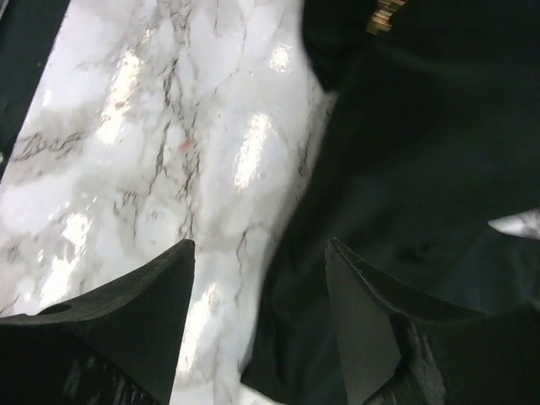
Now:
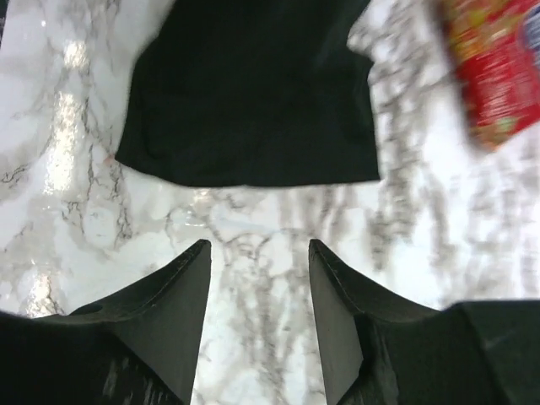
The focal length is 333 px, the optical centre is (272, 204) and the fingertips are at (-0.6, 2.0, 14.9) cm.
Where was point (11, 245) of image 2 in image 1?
[44, 233]
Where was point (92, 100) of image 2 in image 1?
[181, 64]
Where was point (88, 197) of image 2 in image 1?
[150, 189]
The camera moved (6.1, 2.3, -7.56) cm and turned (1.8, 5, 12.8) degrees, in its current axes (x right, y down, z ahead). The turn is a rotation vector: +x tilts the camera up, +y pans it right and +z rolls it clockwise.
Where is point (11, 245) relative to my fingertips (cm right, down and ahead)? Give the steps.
Match in image 1: (44, 233)
Lens distortion: small
With the camera's turn undone = (44, 233) rotated by (-1.8, -5, -12.8) degrees = (12, 303)
Disparity in y = 303 - 245 = 58 px
Pixels from centre = 303 - 204 = 99 px
Depth = (focal length * move down - pixels from centre * move ahead) / disparity = (333 * 2.3 - 99 * (-7.56)) / 58 = (765.9 - (-748.44)) / 58 = 1514.34 / 58 = 26.1 cm
Right of the camera ≈ -20.8 cm
Down from the camera ≈ 3.2 cm
From the fingertips = (right, down, depth) - fingertips = (-20.8, 3.2, 26.1) - (-0.6, 2.0, 14.9) = (-20.2, 1.2, 11.2) cm
Between the fingers? no
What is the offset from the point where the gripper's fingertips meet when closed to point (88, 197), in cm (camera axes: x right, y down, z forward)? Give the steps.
Match in image 1: (150, 189)
Lens distortion: small
With the camera's turn undone = (150, 189) rotated by (-1.8, -5, -12.8) degrees = (117, 231)
Disparity in y = 231 - 197 = 34 px
Pixels from centre = 231 - 204 = 27 px
Depth = (focal length * move down - pixels from centre * move ahead) / disparity = (333 * 2.3 - 27 * (-7.56)) / 34 = (765.9 - (-204.12)) / 34 = 970.02 / 34 = 28.5 cm
Right of the camera ≈ -16.0 cm
Down from the camera ≈ -0.6 cm
From the fingertips = (right, down, depth) - fingertips = (-16.0, -0.6, 28.5) - (-0.6, 2.0, 14.9) = (-15.4, -2.6, 13.6) cm
Between the fingers? no
